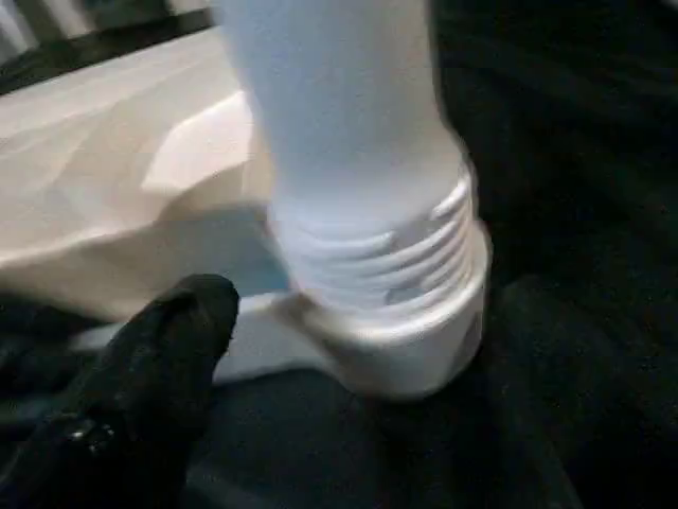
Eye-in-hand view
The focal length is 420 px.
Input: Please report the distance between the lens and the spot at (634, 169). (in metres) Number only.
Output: 0.186
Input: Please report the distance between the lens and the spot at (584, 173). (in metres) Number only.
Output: 0.193
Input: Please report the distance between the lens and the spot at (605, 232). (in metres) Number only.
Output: 0.165
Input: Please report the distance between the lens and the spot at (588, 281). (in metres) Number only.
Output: 0.151
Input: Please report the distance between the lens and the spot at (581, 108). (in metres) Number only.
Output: 0.231
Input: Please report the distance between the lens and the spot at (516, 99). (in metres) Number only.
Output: 0.256
